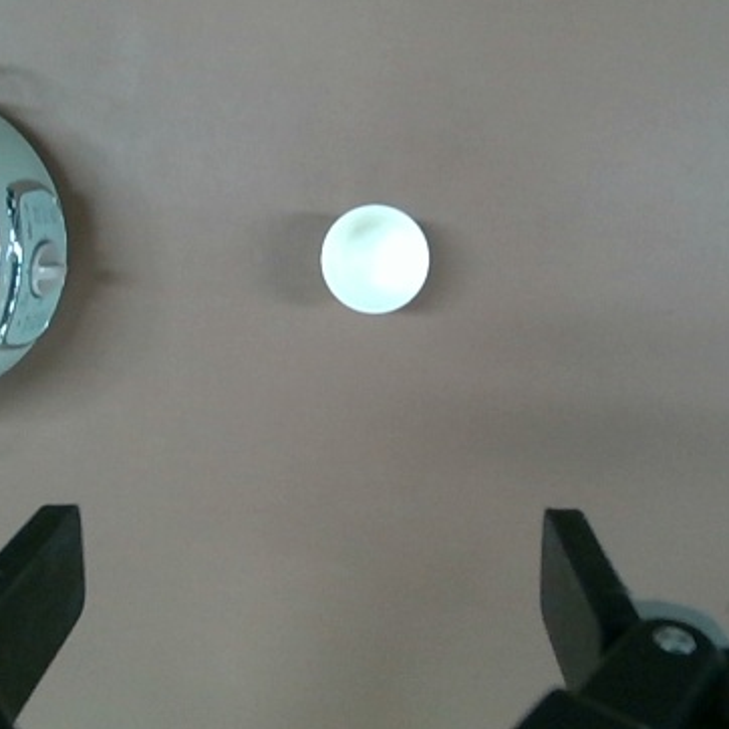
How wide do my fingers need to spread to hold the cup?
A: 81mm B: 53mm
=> A
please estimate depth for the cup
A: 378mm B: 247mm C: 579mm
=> C
